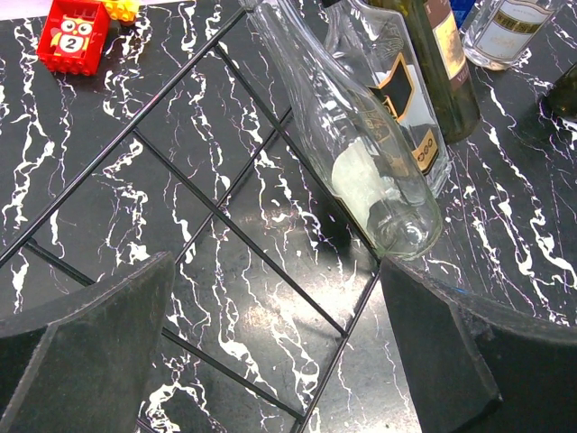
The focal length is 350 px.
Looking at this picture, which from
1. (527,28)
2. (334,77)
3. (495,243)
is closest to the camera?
(334,77)

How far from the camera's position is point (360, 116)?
288 mm

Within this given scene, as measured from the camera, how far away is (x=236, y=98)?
482 mm

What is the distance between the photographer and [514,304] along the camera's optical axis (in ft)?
1.282

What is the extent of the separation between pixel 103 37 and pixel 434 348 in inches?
22.50

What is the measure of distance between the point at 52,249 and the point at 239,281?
0.683 feet

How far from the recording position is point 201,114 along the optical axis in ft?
1.534

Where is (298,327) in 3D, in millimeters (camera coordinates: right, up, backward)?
(18, -113, -367)

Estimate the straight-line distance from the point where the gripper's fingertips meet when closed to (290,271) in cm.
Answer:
24.5

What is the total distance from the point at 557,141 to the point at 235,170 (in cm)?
44.7

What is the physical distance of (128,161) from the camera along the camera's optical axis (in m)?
0.433

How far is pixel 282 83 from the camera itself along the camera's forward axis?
19.57 inches

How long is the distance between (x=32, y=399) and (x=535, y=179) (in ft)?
1.817

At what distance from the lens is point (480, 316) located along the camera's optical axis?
0.081 meters

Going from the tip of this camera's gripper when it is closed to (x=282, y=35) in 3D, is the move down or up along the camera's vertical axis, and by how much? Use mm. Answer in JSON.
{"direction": "up", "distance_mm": 149}

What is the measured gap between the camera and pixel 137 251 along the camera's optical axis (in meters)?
0.389

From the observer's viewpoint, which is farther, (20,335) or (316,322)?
(316,322)

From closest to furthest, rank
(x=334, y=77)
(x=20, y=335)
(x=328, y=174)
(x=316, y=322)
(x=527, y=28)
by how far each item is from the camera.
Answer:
(x=20, y=335) → (x=334, y=77) → (x=328, y=174) → (x=316, y=322) → (x=527, y=28)

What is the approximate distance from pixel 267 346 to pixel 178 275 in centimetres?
12.1

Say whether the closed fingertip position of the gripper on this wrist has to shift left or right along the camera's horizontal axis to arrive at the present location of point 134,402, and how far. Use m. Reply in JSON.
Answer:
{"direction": "left", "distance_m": 0.045}

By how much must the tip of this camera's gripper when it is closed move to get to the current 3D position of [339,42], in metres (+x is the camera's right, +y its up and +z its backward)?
(0.051, 0.170, -0.152)

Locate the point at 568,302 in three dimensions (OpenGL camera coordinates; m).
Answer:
(0.325, -0.094, -0.395)

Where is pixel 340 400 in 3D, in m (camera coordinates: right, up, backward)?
(0.057, -0.177, -0.342)

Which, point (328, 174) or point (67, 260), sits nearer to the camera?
point (328, 174)

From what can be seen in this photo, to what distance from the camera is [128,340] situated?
4.16 inches

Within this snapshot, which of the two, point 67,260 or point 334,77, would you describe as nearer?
point 334,77
